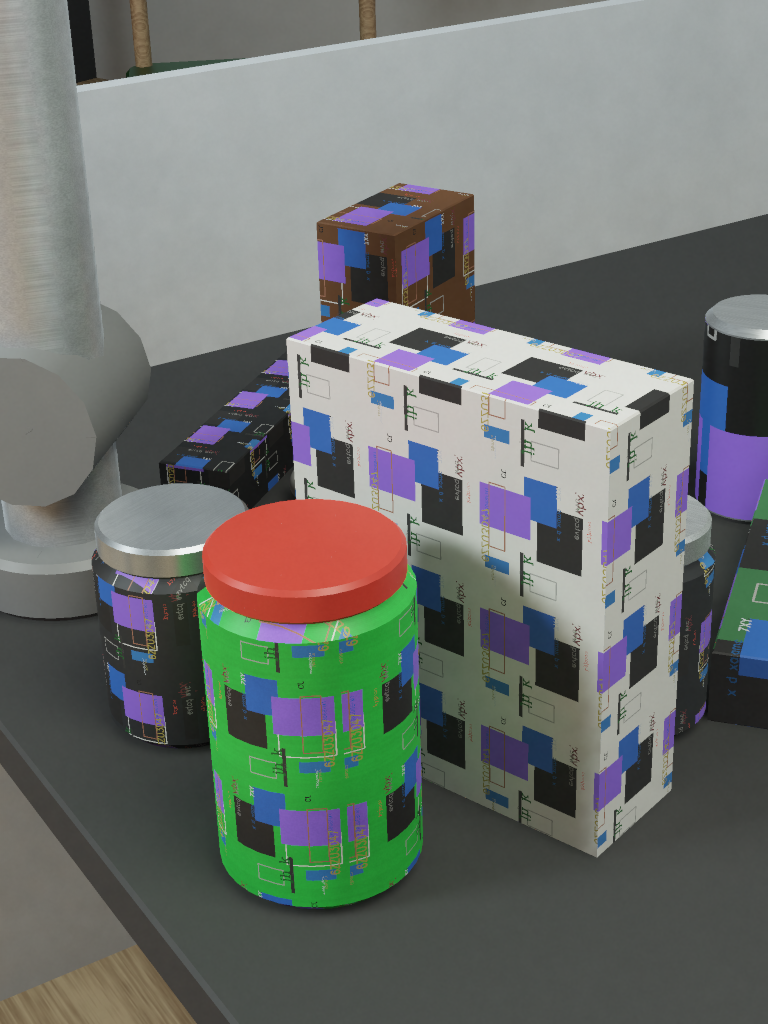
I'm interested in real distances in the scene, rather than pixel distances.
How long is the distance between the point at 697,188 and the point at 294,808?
1098 millimetres

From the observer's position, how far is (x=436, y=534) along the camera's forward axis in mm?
729

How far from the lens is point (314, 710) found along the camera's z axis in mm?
664

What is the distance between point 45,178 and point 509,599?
32.6 cm

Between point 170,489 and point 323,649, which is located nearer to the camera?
point 323,649

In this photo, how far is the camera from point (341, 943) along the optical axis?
2.285 ft

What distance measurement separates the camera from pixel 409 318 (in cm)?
76.0

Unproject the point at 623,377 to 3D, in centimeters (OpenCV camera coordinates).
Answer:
(9.7, -5.4, 69.2)

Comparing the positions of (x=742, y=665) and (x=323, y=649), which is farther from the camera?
(x=742, y=665)

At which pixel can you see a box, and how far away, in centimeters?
(517,549), 70.2 centimeters

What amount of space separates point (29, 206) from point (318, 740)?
13.25 inches

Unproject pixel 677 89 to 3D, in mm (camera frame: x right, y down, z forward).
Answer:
(270, -389, 1581)

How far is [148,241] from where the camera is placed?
1.35m

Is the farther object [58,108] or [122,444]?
[122,444]

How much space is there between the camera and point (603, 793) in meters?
0.73

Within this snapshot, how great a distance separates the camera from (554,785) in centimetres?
73.9

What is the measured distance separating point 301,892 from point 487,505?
17.6cm

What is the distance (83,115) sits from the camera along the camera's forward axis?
4.200 ft
